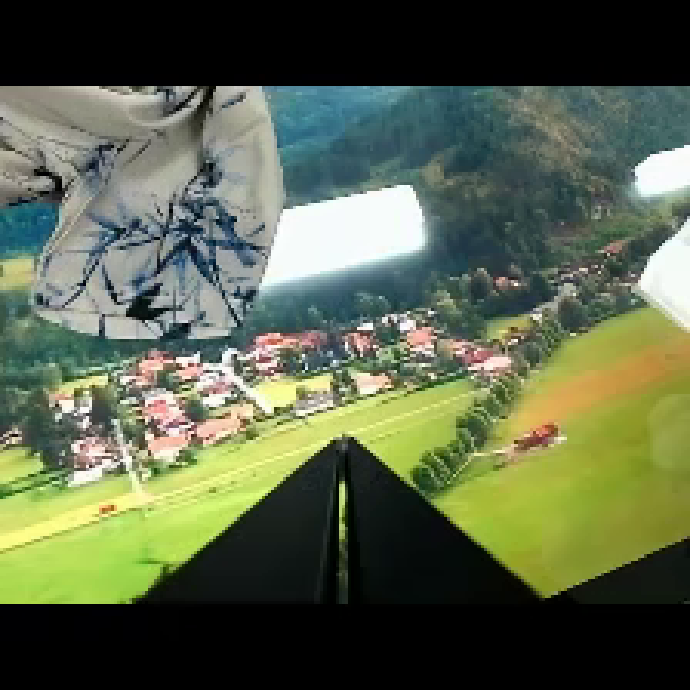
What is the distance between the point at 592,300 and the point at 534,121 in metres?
0.141

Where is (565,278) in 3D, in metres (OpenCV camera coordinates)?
(0.167, -0.054, 0.509)

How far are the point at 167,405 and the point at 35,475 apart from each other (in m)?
0.081

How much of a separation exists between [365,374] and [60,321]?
18.4 centimetres

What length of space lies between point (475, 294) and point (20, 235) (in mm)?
288

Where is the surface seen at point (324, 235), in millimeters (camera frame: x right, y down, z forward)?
(2, -79, 483)

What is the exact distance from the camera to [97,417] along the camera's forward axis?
1.380ft

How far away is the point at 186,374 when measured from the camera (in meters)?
0.437

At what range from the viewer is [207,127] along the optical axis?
479 millimetres

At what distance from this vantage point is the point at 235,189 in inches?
18.68

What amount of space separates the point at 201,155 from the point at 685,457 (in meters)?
0.369

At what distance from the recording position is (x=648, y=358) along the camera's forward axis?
501 mm

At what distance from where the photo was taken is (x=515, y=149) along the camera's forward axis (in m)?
0.530

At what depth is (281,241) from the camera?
47.4 centimetres

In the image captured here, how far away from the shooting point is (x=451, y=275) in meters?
0.494

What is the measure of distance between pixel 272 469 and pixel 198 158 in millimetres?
203

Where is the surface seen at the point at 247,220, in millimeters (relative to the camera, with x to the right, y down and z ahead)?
(-47, -87, 471)

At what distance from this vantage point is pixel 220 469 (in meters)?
0.425
